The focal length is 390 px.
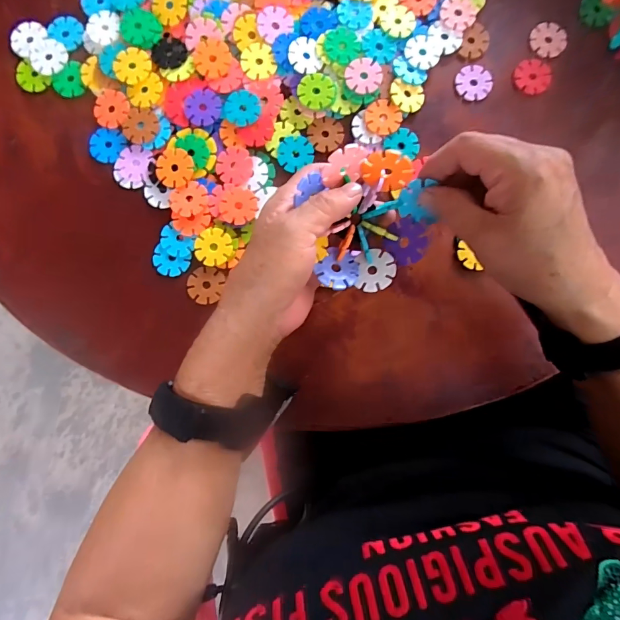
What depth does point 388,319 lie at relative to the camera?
33.7 centimetres

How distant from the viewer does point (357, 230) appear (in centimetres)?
26.9

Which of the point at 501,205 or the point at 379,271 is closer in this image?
the point at 501,205

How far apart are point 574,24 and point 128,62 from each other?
39.7 cm

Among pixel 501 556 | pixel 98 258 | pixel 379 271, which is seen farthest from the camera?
pixel 98 258

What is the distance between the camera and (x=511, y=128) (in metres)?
0.35

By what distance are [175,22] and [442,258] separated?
1.016 ft

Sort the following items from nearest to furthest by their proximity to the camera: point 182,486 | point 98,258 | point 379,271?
1. point 182,486
2. point 379,271
3. point 98,258

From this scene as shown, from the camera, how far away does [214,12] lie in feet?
1.11

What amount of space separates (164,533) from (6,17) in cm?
44.7

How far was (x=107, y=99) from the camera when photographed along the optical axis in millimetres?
342

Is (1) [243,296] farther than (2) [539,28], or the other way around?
(2) [539,28]

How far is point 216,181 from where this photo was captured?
1.112 ft

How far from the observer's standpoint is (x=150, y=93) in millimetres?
340

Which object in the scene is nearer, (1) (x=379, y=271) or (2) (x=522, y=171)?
(2) (x=522, y=171)

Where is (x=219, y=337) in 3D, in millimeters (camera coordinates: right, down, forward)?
(-53, 16, 232)

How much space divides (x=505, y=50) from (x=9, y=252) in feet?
1.54

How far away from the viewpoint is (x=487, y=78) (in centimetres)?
34.9

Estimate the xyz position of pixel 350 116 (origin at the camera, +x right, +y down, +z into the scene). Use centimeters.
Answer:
(3.6, -17.1, 34.6)

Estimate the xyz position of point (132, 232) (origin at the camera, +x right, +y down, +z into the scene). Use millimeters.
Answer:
(-153, -66, 338)

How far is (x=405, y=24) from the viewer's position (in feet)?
1.14

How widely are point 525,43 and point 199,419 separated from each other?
0.42m

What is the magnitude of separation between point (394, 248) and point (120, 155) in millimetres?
250
